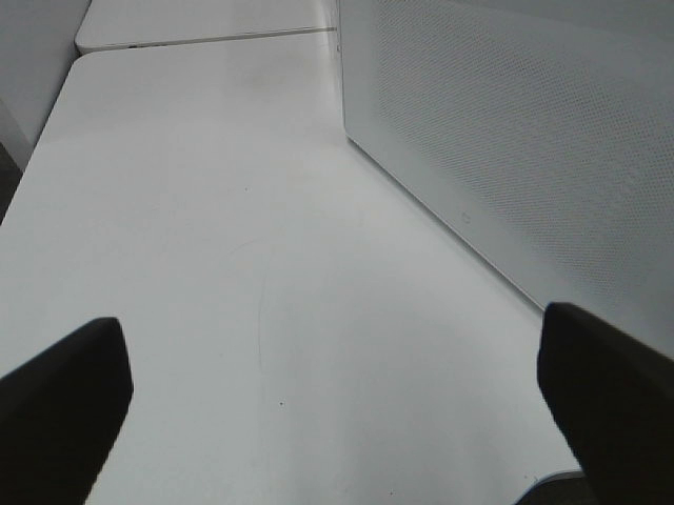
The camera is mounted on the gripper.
[request] ok so pixel x=341, y=66 and pixel x=571, y=331, which one is further away from the camera in this shot
[reply] pixel x=341, y=66
[request] Estimate how far from the lens pixel x=39, y=247 is. A rough figure will do.
[reply] 49 cm
[request] What distance separates pixel x=438, y=76 from the camera? A rough figure will do.
[reply] 37 cm
[request] What distance is pixel x=579, y=216 from the camera at? A rough figure will do.
[reply] 32 cm
